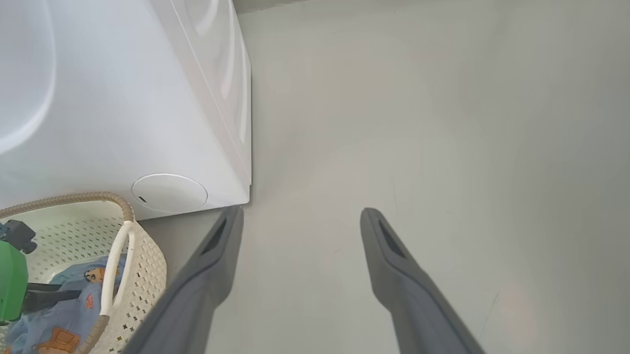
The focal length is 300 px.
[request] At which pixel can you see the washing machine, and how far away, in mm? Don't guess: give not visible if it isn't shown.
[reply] 105,100, 282 mm
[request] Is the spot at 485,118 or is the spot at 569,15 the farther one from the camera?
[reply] Farther: the spot at 569,15
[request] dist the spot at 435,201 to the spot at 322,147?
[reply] They're about 209 mm apart.
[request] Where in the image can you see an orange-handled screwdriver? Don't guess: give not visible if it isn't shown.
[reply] not visible
